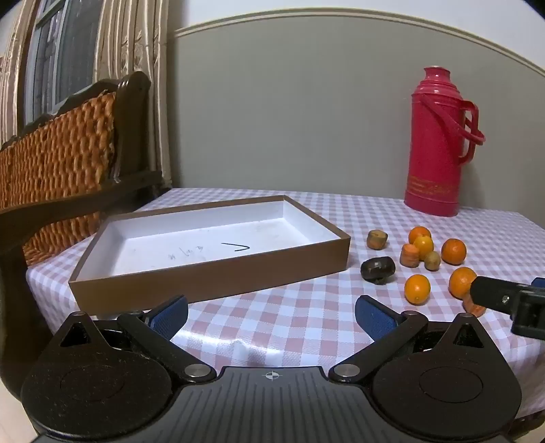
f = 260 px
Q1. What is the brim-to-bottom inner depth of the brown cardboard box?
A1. 0.042 m

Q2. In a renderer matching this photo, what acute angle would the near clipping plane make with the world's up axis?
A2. 20 degrees

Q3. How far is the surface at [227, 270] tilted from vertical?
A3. 1 degree

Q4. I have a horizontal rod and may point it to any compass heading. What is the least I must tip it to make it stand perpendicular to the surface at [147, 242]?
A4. 88 degrees

